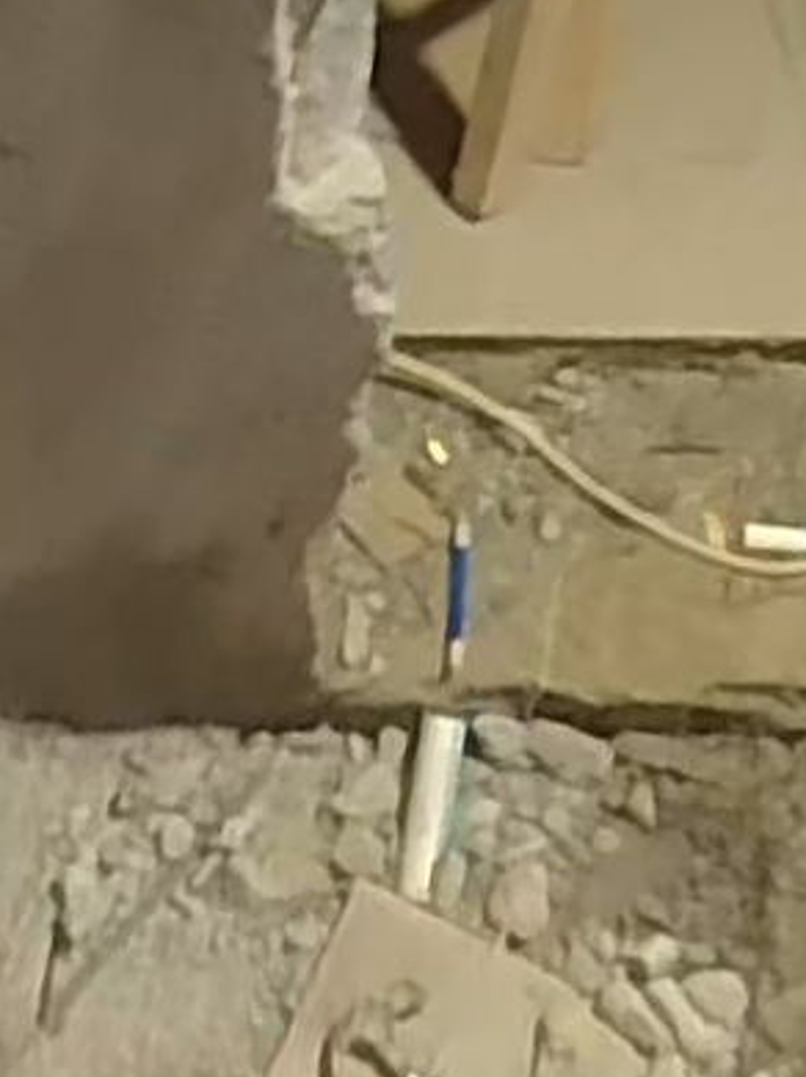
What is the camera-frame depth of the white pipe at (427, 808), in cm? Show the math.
Opposite edges: (446, 714), (412, 901)
True span parallel to the image plane ≈ 13.9 cm
Span in the image = √((446 − 412)² + (901 − 714)²) = 190 px
Focal length ≈ 1990 px
Distance from the camera = focal length × true span / span in the image = 1990 × 13.9 / 190 = 145.6 cm
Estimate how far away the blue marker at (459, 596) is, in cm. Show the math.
Opposite edges: (461, 517), (453, 676)
True span parallel to the image plane ≈ 12.2 cm
Span in the image = √((461 − 453)² + (676 − 517)²) = 159 px
Distance from the camera = focal length × true span / span in the image = 1990 × 12.2 / 159 = 152.7 cm
